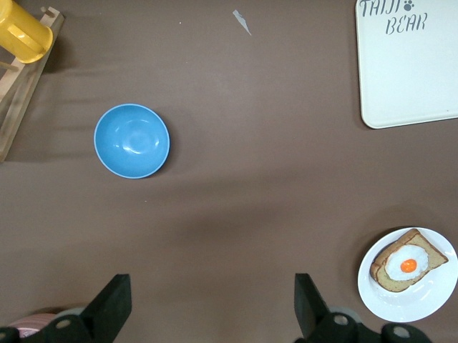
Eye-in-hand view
Which has the narrower real-world width, the fried egg @ (406, 264) or the plate @ (131, 135)?
Answer: the fried egg
How must the fried egg @ (406, 264) translate in the camera frame (left/right, up/down, forward/back) to arrive where the plate @ (131, 135) is? Round it.
Answer: 56cm left; 26cm up; 4cm back
In which direction, left or right, would the egg toast @ (412, 237) need to slide to be horizontally centred in this wrist-camera image?
Answer: left
Take the plate @ (131, 135) as the reference point: in the frame, is the egg toast @ (412, 237) up or down from it?
Answer: down
Fingers open to 7cm. Is the egg toast @ (412, 237) narrow enough for them? Answer yes or no.
Answer: no
